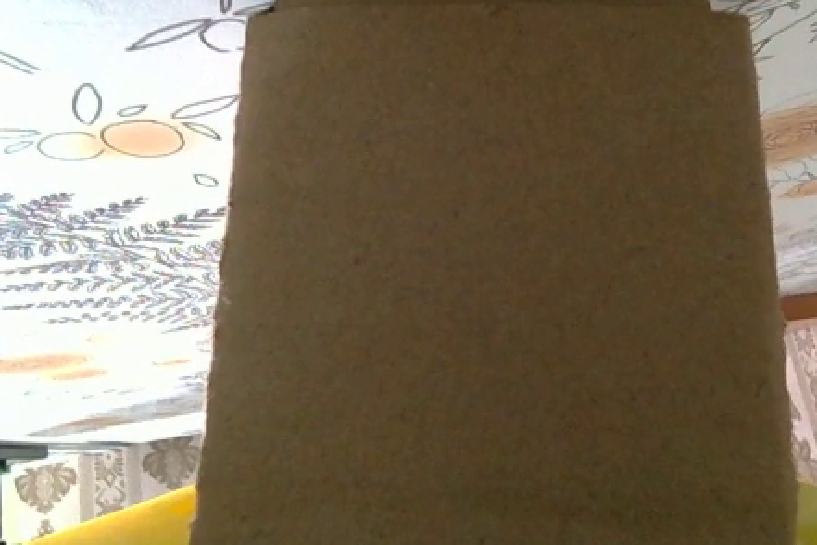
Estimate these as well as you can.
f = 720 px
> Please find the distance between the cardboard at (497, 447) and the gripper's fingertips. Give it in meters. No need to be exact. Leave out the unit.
0.04
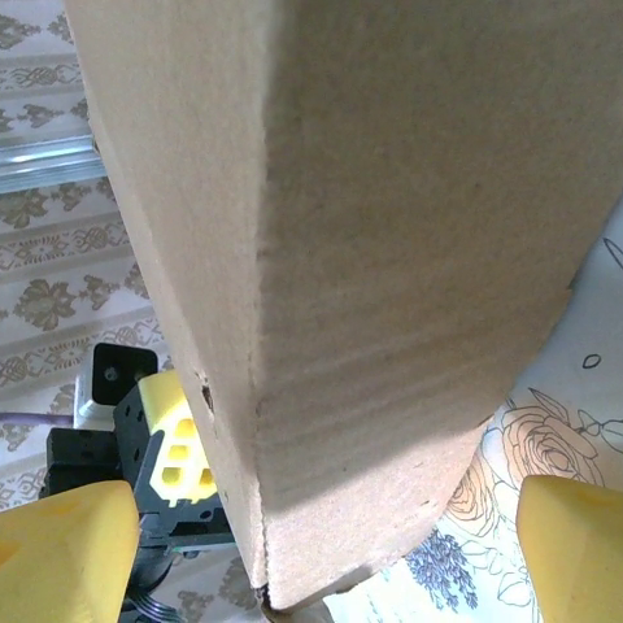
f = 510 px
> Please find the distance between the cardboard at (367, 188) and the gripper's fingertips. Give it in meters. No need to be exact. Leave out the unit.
0.07
